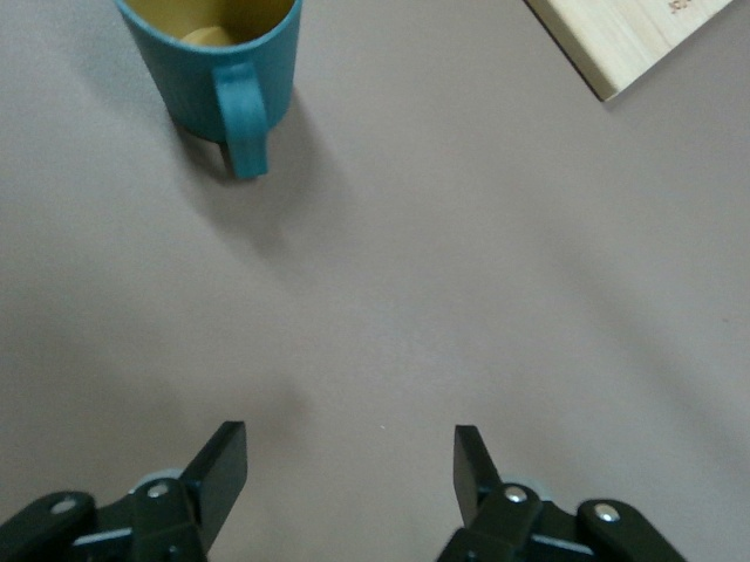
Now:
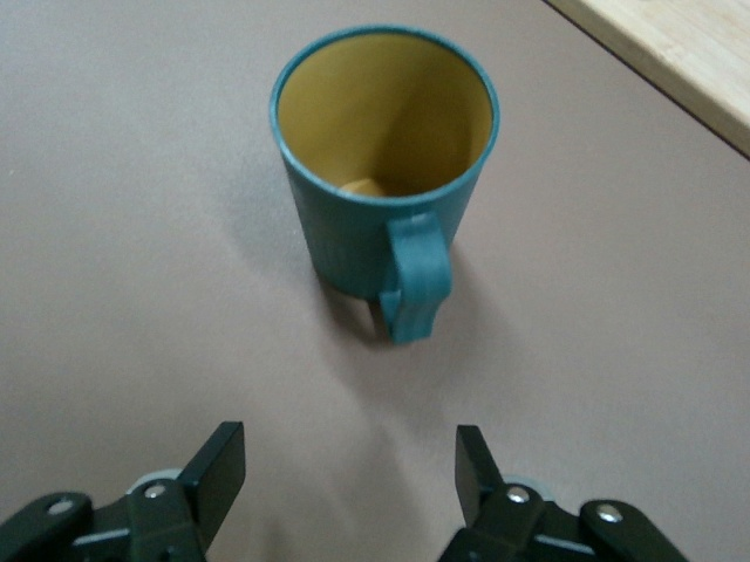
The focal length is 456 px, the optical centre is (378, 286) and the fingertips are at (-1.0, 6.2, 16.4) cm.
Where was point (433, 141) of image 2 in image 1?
out of view
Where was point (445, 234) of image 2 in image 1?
[263, 82]
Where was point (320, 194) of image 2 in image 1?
[155, 42]
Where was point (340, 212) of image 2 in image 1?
[172, 59]
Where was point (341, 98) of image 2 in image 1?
out of view
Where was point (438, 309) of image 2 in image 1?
[267, 147]
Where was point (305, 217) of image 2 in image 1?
[148, 61]
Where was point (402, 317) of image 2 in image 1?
[236, 154]
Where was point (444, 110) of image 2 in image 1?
out of view
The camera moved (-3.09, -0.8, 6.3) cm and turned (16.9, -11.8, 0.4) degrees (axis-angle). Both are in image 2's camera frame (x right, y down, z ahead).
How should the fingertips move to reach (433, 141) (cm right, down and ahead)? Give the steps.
In image 1: out of view, so can't triangulate
Depth ~ 22.0 cm
Right of the camera = (x - centre x) * depth / focal length = (433 - 378) * 22.0 / 456 = 2.7 cm
Down from the camera = (y - centre y) * depth / focal length = (141 - 286) * 22.0 / 456 = -7.0 cm
Offset = (right, down, depth) - fingertips = (2.7, -7.0, 22.0) - (-1.0, 6.2, 16.4) = (3.7, -13.2, 5.6) cm
Would the fingertips close on that exact spot? no
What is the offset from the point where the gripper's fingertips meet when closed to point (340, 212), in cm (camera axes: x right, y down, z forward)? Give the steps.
In image 1: (172, 59)
Lens distortion: small
With the camera's turn undone = (172, 59) rotated by (-16.9, 11.8, -0.4) degrees = (289, 219)
Shift in x = 289 - 340 = -51 px
Pixels from centre = 289 - 378 = -89 px
Depth = (focal length * move right - pixels from centre * move ahead) / shift = (456 * (-3.09) - (-89) * 6.3) / (-51) = (-1409.04 - (-560.7)) / (-51) = -848.34 / (-51) = 16.6 cm
Right of the camera = (x - centre x) * depth / focal length = (340 - 378) * 16.6 / 456 = -1.4 cm
Down from the camera = (y - centre y) * depth / focal length = (212 - 286) * 16.6 / 456 = -2.7 cm
Offset = (right, down, depth) - fingertips = (-1.4, -2.7, 16.6) - (-1.0, 6.2, 16.4) = (-0.4, -8.9, 0.2) cm
Would the fingertips close on that exact spot? no
